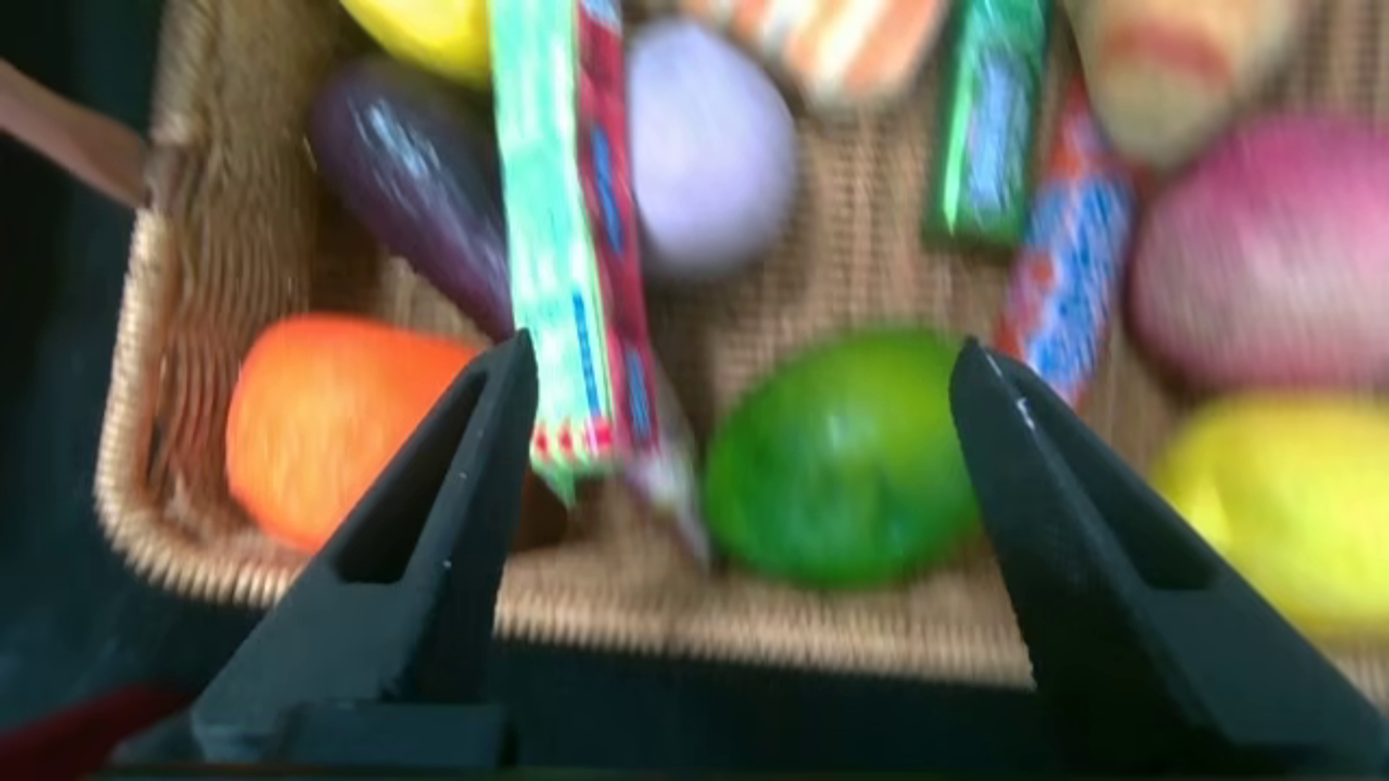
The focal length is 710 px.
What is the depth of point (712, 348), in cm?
22.5
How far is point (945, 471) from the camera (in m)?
0.164
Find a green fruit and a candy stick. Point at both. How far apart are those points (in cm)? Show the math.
Green fruit: at (845, 454), depth ≈ 16.6 cm
Candy stick: at (561, 239), depth ≈ 16.1 cm
Gap across the image ≈ 8.2 cm
Depth gap = 16.6 - 16.1 = 0.5 cm
Distance = √(gap across the image² + depth gap²) = √(8.2² + 0.5²) = 8.2 cm
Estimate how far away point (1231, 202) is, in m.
0.174
